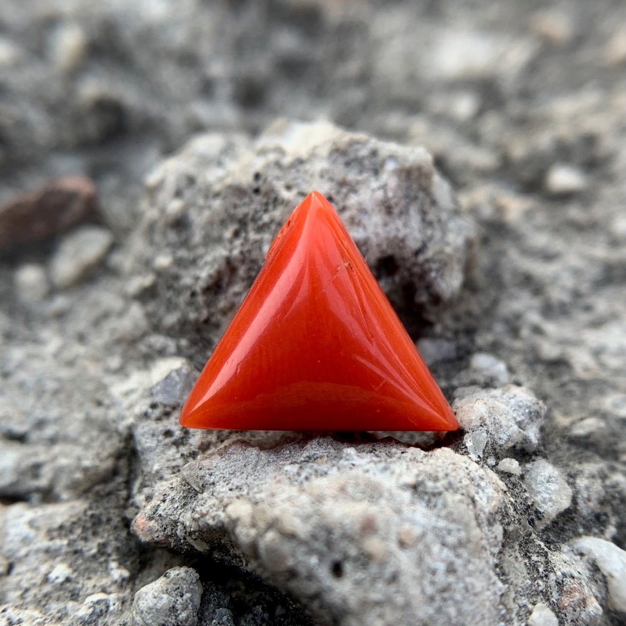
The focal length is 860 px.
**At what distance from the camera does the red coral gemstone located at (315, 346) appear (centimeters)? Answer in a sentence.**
The distance from the camera to the red coral gemstone located at (315, 346) is 4.0 cm.

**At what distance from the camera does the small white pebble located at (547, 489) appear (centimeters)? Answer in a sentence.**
The distance from the camera to the small white pebble located at (547, 489) is 4.1 cm.

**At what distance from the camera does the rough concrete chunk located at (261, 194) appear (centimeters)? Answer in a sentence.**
The distance from the camera to the rough concrete chunk located at (261, 194) is 4.7 cm.

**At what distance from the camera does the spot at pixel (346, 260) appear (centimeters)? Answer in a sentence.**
The distance from the camera to the spot at pixel (346, 260) is 4.0 cm.

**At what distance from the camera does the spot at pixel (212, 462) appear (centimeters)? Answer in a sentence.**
The distance from the camera to the spot at pixel (212, 462) is 4.0 cm.

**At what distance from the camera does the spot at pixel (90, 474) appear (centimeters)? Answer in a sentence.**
The distance from the camera to the spot at pixel (90, 474) is 4.5 cm.

